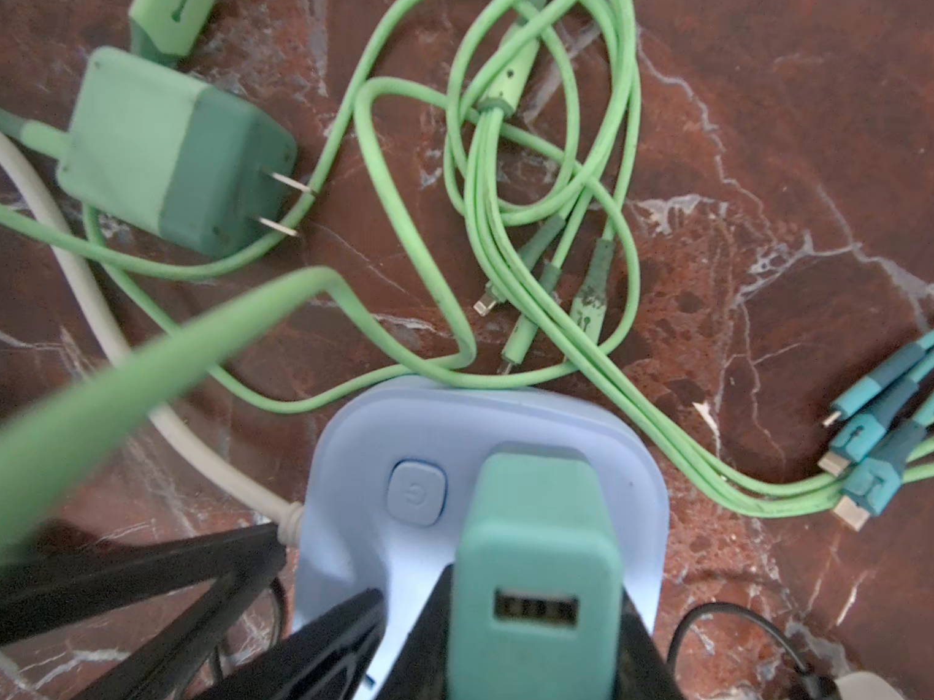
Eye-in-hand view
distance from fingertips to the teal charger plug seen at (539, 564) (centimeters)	3.7
